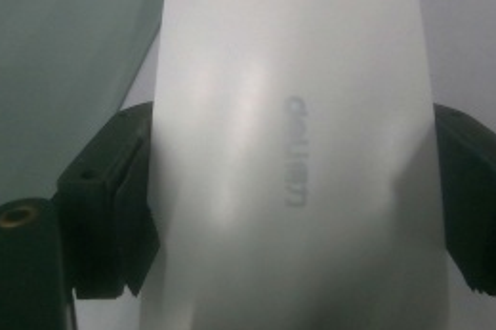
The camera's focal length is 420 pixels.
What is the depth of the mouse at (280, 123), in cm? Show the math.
True span ≈ 5.8 cm
Opposite edges: (153, 123), (434, 123)
Span in the image = 434 − 153 = 281 px
Distance from the camera = focal length × true span ÷ span in the image = 420 × 5.8 ÷ 281 = 8.7 cm
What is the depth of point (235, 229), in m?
0.082
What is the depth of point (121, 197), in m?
0.071
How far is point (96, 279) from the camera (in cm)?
7.1
